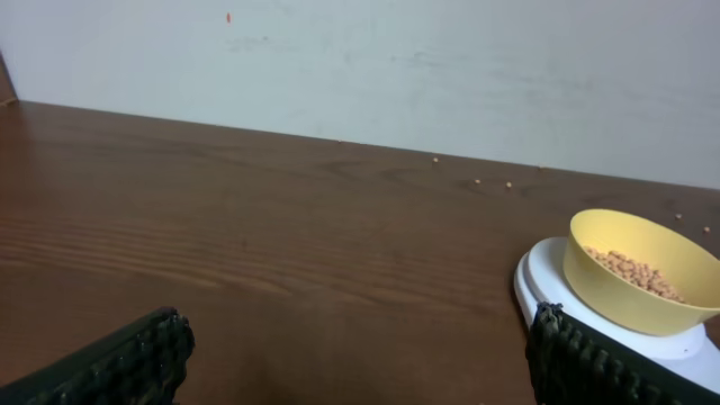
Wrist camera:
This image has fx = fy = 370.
<question>Tell me the distance between the camera and point (444, 134). Measure in centimetres.</question>
<answer>60.7 cm</answer>
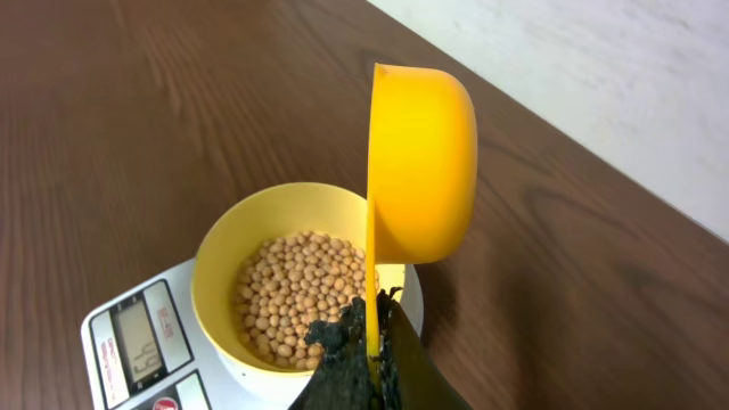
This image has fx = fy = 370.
<question>Tell me the distance between the camera and point (81, 85). Measure in centimetres.</question>
<answer>43.7 cm</answer>
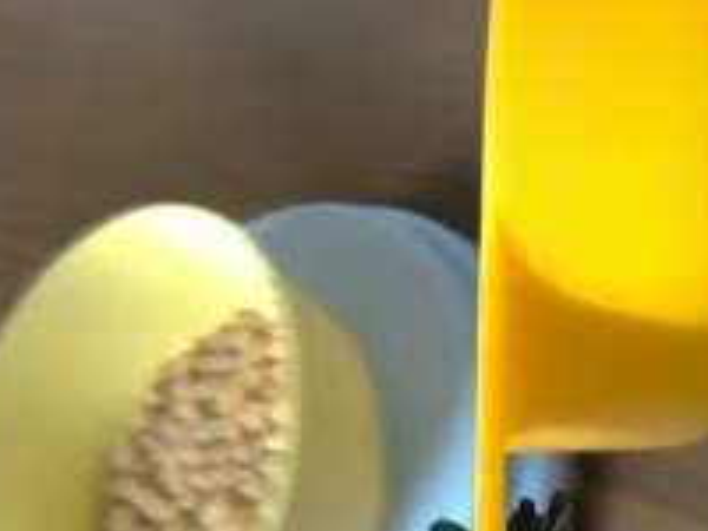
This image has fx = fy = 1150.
<question>Tell me the distance between the camera and point (214, 175). Measure in centimetres.</question>
<answer>41.4 cm</answer>
